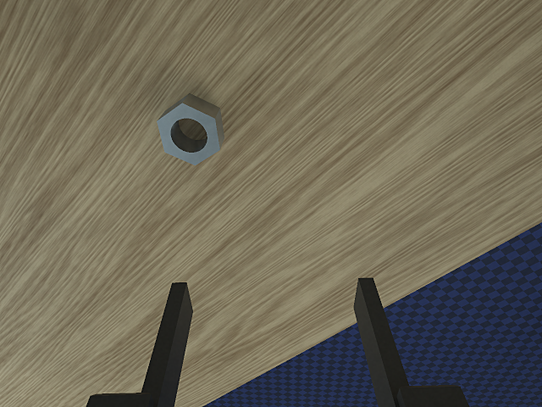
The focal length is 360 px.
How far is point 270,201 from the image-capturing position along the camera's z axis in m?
0.19

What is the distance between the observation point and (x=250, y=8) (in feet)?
0.46

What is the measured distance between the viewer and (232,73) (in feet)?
0.51

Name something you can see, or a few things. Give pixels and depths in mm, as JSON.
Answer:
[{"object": "nut", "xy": [182, 142], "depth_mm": 168}]

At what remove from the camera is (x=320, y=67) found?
0.15 meters

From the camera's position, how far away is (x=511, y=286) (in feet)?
3.58

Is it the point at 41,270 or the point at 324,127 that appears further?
the point at 41,270

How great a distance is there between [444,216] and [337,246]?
0.06 m

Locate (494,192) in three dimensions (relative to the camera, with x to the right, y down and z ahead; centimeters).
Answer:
(11.4, -0.5, 18.3)

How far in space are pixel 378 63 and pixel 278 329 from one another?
0.18 metres

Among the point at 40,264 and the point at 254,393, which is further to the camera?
the point at 254,393

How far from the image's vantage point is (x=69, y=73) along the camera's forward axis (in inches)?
6.26

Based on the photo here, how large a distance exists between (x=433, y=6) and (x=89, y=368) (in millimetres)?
337

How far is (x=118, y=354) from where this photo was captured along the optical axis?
28.1 cm

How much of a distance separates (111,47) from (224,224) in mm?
102

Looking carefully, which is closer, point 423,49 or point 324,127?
point 423,49

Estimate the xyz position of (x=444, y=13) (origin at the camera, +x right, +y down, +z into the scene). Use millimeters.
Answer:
(67, -74, 139)

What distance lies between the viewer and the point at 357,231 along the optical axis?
0.660 ft
